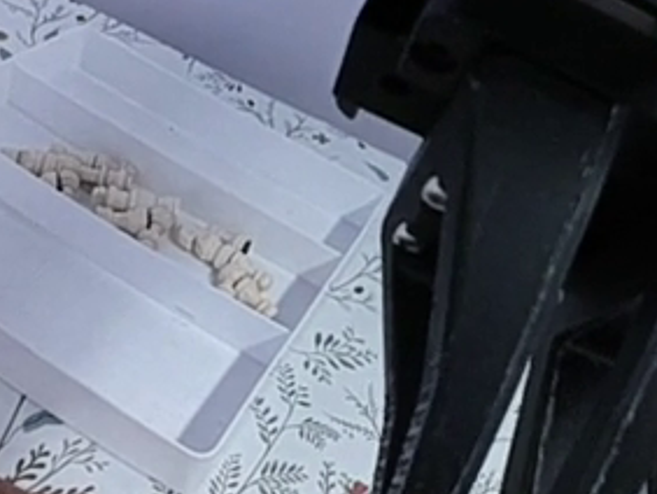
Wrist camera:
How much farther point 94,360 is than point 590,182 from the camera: 28.7 centimetres.
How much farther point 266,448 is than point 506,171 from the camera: 28.6 centimetres.
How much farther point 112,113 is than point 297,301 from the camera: 7.9 centimetres.
